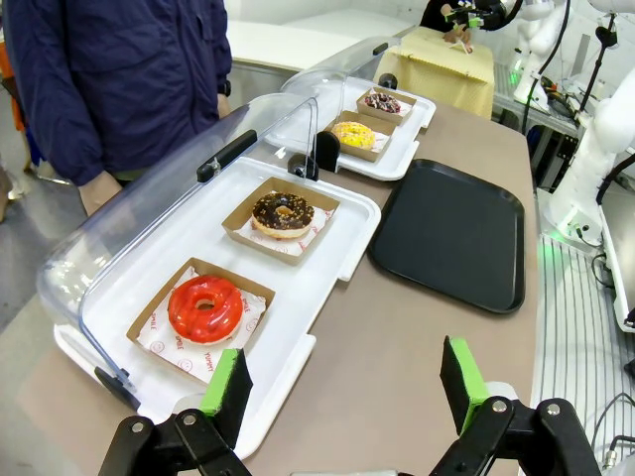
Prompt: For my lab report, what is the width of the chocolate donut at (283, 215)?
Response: About 93 millimetres, judging by the image.

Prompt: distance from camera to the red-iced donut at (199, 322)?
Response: Maybe 391 millimetres.

